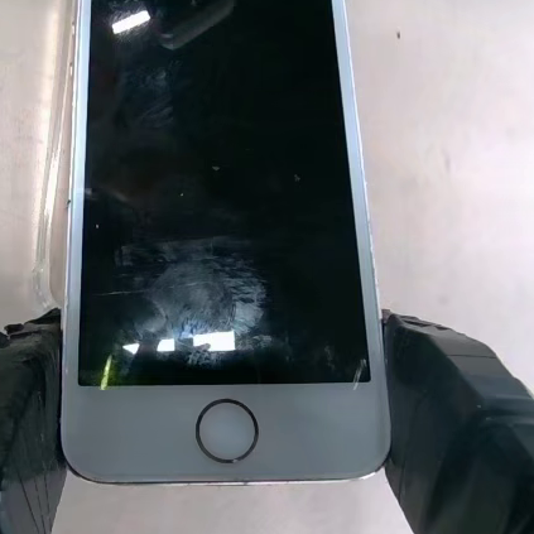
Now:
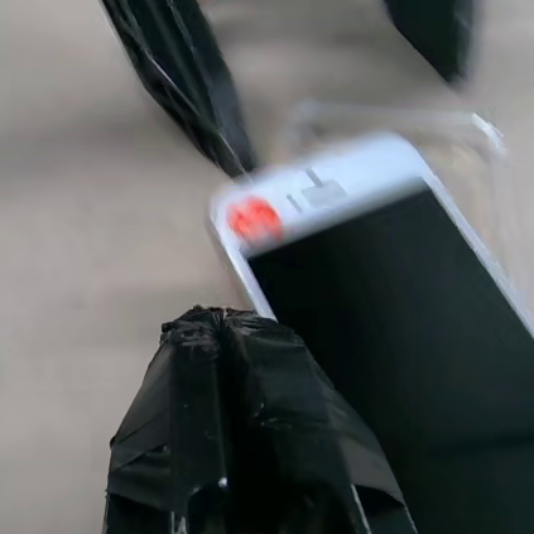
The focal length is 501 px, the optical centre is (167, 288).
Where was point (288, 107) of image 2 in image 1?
out of view
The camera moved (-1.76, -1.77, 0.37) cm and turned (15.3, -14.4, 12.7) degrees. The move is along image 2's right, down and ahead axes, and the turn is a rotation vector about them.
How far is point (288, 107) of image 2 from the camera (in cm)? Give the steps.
Match in image 1: out of view, so can't triangulate
Estimated depth ≈ 13.9 cm
